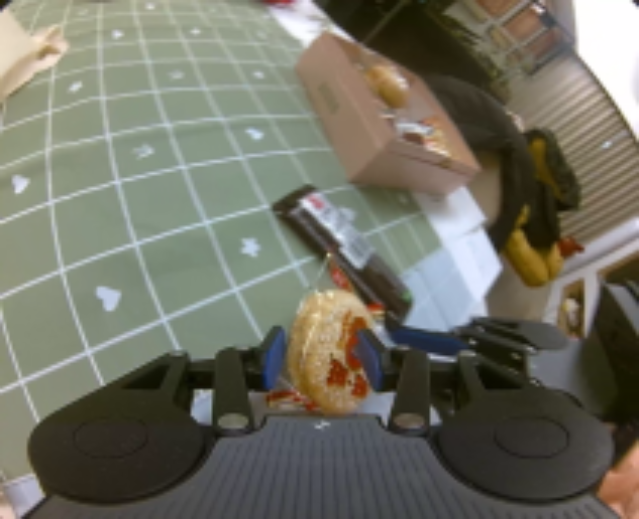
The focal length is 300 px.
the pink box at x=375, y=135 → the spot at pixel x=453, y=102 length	0.569 m
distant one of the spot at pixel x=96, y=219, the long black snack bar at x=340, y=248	the long black snack bar at x=340, y=248
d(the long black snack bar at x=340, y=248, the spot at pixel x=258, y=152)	0.105 m
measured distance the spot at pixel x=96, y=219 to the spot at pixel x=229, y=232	0.091 m
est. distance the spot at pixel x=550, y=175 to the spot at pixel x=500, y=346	2.208 m
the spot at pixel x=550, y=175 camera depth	1.605 m
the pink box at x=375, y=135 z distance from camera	0.245 m
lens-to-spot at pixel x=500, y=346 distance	0.181 m
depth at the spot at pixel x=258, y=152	0.235 m
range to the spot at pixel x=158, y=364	0.083 m
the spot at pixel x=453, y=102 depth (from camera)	0.630 m
